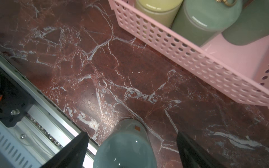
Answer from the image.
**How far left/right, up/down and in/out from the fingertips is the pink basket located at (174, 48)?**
75 mm right, 64 mm up, 115 mm forward

